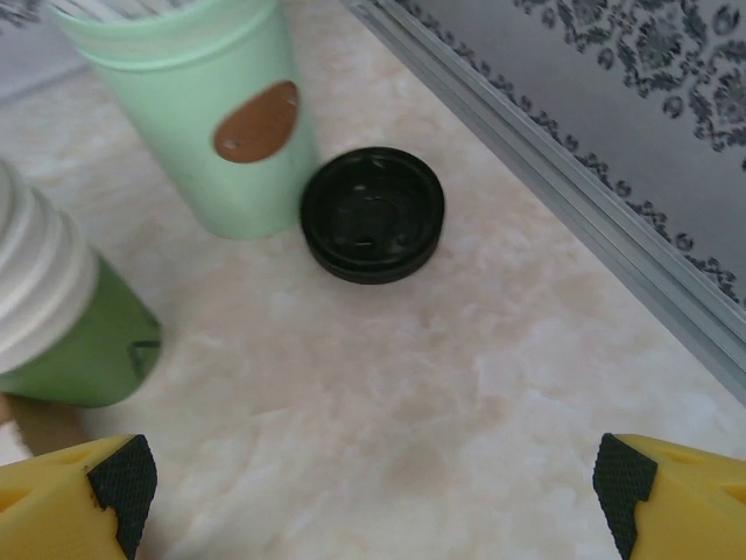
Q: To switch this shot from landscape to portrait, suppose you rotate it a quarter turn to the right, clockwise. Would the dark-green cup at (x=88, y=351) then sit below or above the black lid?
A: above
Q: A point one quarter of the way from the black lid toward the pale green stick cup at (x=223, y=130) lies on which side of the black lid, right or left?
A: left
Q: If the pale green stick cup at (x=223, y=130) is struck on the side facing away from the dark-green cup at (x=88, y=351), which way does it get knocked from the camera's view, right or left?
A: left
